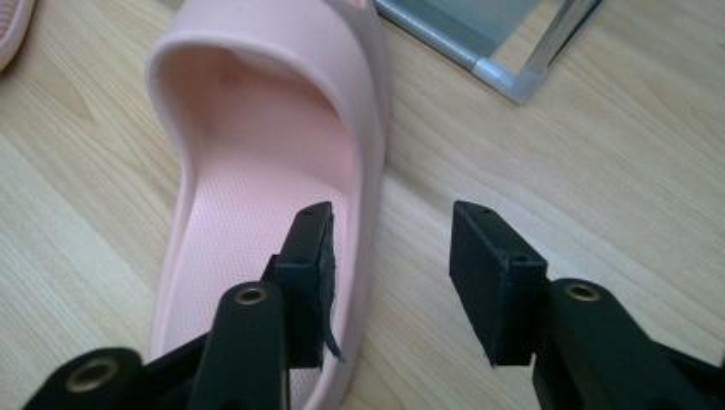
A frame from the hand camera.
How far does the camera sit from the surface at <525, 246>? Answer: 7.7 centimeters.
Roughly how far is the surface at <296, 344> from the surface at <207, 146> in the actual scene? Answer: 12.7 centimeters.
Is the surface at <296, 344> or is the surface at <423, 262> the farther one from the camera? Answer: The surface at <423, 262>.
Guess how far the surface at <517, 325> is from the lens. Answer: 7.5 centimeters.
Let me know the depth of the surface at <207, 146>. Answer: 17.4 centimeters.
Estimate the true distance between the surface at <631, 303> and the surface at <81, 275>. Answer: 27.3 centimeters.
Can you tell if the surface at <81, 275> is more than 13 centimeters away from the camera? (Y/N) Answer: Y.
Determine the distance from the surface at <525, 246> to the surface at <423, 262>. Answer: 11.2 centimeters.
